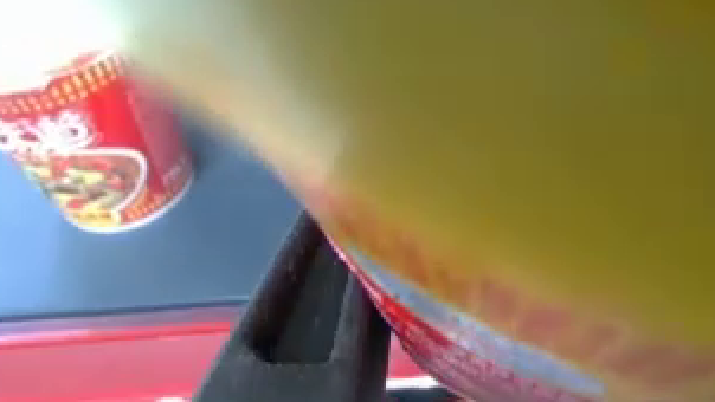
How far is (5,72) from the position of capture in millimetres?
307

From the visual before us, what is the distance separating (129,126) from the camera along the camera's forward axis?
33.9 cm

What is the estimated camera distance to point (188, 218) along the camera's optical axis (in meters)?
0.385

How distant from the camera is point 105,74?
31.6cm

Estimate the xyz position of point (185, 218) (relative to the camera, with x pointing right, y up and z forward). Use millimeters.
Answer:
(-79, -8, 385)

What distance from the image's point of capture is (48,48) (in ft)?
1.009

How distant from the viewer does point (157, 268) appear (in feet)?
1.206

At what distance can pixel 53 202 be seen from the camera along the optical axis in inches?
14.56

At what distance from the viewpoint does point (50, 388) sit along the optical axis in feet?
1.206

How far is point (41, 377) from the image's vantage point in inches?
14.36
